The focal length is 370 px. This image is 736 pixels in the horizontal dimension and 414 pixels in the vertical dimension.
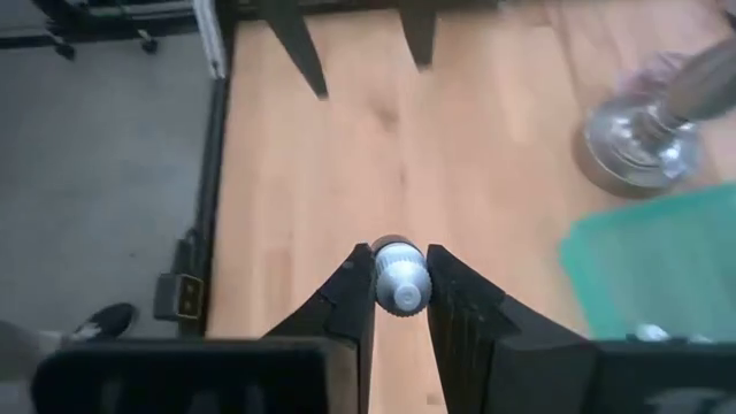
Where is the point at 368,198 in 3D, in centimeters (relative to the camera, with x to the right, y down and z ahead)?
(0.3, -1.0, 46.1)

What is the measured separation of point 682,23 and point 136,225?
156.1cm

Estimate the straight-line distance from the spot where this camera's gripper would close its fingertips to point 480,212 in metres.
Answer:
0.361

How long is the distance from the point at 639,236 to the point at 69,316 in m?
1.580

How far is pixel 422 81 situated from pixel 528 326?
1.642 ft

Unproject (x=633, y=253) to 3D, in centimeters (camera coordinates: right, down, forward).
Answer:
(30.4, 5.4, 41.8)

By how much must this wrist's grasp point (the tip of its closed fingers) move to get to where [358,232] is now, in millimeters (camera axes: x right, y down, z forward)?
(-20, 13, 337)

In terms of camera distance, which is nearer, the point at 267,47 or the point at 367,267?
the point at 367,267

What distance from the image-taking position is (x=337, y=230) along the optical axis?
1.470ft

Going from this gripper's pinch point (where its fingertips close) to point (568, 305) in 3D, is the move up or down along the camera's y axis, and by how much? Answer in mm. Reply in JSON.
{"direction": "down", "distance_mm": 90}

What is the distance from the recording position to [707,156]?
0.456m

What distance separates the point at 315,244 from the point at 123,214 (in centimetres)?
123.7

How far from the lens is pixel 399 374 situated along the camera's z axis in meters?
0.389

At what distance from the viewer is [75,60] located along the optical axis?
1642mm

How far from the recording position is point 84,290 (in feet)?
4.146

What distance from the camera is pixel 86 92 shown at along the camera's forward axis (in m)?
1.574

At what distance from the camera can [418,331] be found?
15.85 inches

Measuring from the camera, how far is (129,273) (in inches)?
50.34

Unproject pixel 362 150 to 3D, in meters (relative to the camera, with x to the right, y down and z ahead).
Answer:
(-0.004, -0.073, 0.485)

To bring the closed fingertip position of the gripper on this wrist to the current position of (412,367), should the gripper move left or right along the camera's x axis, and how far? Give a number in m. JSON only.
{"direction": "right", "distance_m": 0.038}

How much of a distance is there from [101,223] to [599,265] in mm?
1547

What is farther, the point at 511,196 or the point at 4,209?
the point at 4,209

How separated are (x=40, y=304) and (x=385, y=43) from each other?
57.58 inches

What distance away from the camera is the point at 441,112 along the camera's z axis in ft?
1.637

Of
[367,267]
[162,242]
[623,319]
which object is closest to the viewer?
[367,267]

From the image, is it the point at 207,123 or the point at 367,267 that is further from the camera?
the point at 207,123

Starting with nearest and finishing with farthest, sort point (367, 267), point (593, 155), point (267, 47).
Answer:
point (367, 267)
point (593, 155)
point (267, 47)
